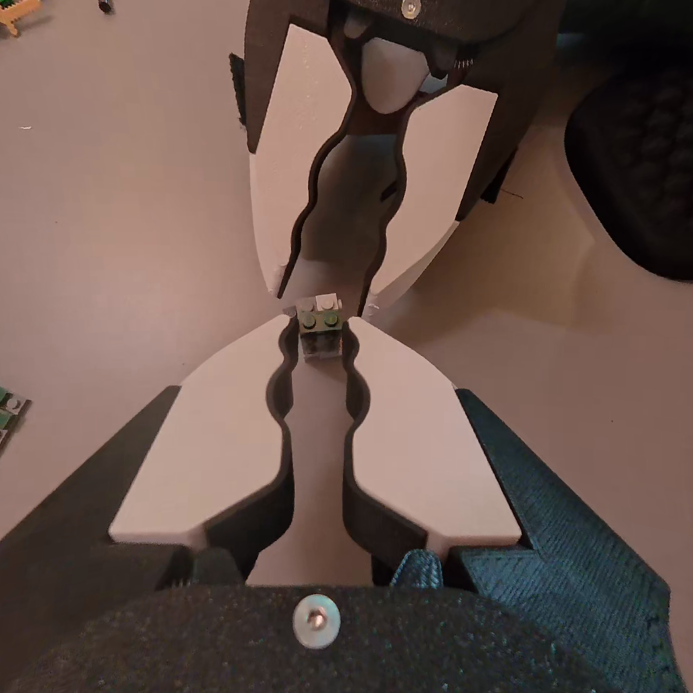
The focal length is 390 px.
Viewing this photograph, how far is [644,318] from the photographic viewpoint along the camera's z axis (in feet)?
0.72

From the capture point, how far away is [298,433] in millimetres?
194

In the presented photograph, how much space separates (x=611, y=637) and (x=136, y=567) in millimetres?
66

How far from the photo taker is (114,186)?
0.21 m

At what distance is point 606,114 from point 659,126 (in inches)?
1.08

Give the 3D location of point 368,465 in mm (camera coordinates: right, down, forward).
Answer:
(4, 23, 75)

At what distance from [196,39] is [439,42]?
18.2 centimetres

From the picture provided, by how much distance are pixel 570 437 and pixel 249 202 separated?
209 millimetres

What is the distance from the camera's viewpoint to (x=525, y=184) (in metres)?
0.23

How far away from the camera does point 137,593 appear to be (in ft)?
0.17

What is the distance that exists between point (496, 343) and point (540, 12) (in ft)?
0.44

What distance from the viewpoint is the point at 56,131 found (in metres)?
0.21

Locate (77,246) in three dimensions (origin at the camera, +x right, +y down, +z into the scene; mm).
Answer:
(-145, -53, 203)

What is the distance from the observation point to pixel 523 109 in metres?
0.14

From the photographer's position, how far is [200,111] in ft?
0.73

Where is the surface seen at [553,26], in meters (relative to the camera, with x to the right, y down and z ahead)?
(0.063, -0.098, 0.127)

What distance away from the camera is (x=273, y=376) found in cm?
9.7
